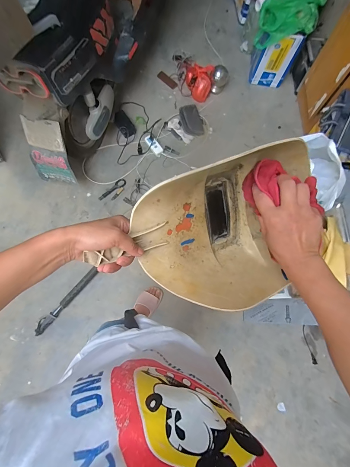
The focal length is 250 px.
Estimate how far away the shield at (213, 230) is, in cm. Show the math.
Edges: (145, 272), (304, 142)
True span ~ 33.6 cm
Apparent span = sqrt((304 - 145)**2 + (272 - 142)**2) = 205 px
Distance from the camera = focal length * true span / apparent span = 250 * 33.6 / 205 = 41.0 cm
